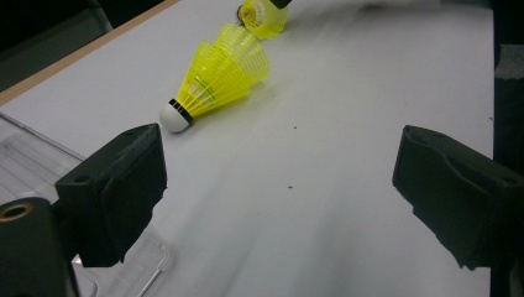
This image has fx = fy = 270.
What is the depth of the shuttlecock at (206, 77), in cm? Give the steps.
Physical span ≈ 5.1 cm
Edge pixels: (195, 55), (221, 104)
Apparent span = √((221 − 195)² + (104 − 55)²) = 55 px
Depth = focal length × physical span ÷ apparent span = 270 × 5.1 ÷ 55 = 25.0 cm
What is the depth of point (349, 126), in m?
0.224
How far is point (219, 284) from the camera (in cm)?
15.3
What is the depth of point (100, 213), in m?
0.064
